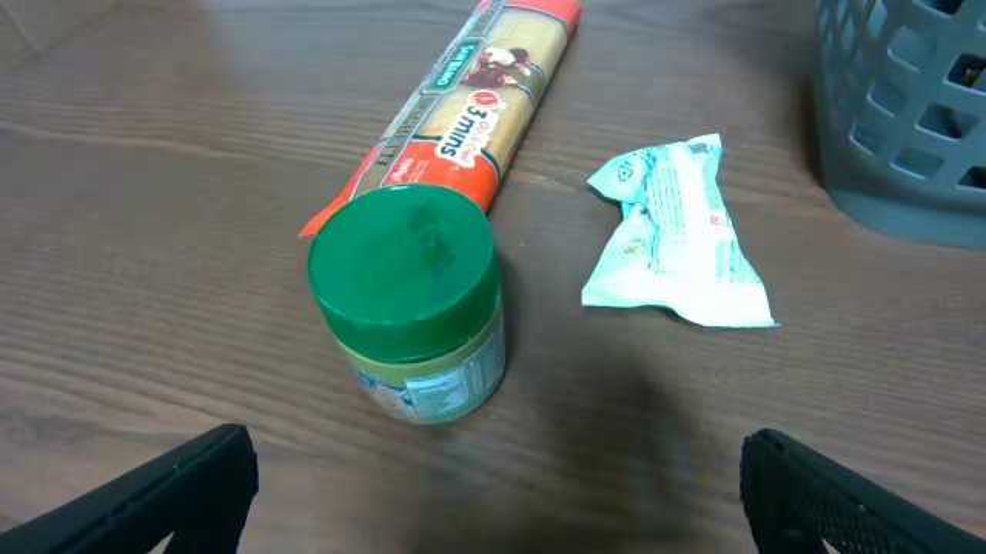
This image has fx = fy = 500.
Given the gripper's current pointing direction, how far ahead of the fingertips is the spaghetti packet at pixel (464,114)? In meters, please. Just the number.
0.247
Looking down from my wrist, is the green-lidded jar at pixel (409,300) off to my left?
Yes.
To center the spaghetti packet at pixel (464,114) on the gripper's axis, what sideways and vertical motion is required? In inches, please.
left: 0.8; up: 1.1
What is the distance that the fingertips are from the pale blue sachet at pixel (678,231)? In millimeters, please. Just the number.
164
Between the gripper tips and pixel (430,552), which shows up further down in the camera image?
Pixel (430,552).
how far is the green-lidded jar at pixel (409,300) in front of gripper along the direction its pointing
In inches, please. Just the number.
2.7
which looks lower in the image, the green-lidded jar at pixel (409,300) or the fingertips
The fingertips.
